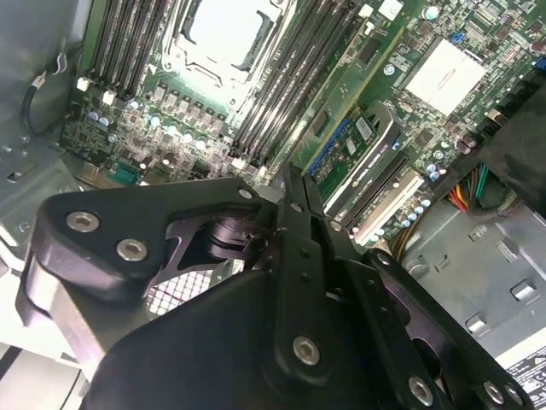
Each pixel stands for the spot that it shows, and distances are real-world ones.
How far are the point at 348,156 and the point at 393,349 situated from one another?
0.179 m

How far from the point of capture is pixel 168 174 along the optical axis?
0.315 m

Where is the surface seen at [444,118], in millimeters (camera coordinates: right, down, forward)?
(142, -69, 276)

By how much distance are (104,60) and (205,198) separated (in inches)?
8.64

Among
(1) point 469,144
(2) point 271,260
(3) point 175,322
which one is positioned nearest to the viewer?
(3) point 175,322

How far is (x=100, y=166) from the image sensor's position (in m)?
0.293

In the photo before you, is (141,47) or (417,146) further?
(417,146)

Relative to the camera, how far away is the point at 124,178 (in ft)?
1.010

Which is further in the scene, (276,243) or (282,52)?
(282,52)

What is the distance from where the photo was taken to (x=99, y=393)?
0.050 meters

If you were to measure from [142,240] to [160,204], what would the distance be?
0.016m

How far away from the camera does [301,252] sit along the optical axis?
0.097m

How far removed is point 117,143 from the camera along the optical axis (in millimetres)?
299

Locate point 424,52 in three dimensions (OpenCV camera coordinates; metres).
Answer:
(0.114, -0.112, 0.250)

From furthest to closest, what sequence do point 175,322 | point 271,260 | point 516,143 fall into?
point 516,143 > point 271,260 > point 175,322

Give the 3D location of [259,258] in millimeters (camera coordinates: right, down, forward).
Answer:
(-4, 19, 115)

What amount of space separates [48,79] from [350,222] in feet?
0.894

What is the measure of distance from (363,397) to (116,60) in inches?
11.00

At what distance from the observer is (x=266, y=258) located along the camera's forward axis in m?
0.100

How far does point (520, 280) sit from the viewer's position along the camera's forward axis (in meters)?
0.218

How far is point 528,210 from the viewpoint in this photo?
0.763 feet

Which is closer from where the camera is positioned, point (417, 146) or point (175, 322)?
point (175, 322)

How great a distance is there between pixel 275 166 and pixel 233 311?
0.236m
